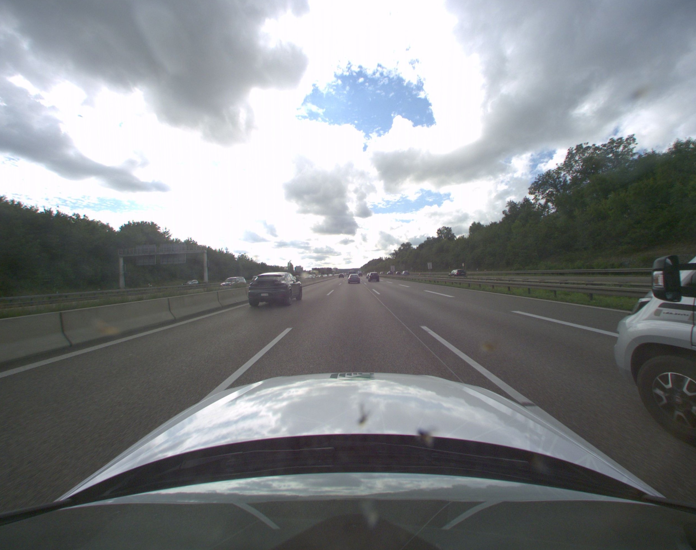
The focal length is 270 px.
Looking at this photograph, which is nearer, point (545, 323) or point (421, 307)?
point (545, 323)

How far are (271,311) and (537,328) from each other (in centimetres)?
901

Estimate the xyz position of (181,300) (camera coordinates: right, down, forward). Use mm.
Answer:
(-6378, 963, 10342)

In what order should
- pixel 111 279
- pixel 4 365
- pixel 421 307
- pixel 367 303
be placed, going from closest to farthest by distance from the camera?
pixel 4 365 < pixel 421 307 < pixel 367 303 < pixel 111 279

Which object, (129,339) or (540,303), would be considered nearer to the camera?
(129,339)

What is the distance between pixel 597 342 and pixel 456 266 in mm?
68233

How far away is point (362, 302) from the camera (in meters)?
13.5

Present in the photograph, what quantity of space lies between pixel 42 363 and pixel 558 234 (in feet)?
155

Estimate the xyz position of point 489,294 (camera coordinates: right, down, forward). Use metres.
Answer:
(8.36, 1.11, 15.83)

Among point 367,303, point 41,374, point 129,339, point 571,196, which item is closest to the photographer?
point 41,374

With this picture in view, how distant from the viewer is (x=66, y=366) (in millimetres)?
4767

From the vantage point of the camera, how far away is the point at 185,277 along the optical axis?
258 feet

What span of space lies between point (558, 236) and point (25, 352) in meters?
46.8

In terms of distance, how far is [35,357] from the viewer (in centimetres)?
540

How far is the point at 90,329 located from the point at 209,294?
5703 mm

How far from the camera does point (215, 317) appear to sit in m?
10.2

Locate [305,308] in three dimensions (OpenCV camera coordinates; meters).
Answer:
(-1.83, 1.45, 11.80)

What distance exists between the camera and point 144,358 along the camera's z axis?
5.11 meters

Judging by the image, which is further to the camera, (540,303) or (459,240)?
(459,240)

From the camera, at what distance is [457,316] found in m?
8.74

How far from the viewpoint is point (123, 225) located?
229ft

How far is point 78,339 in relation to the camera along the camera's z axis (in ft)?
20.6

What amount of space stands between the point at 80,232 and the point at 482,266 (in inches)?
3099
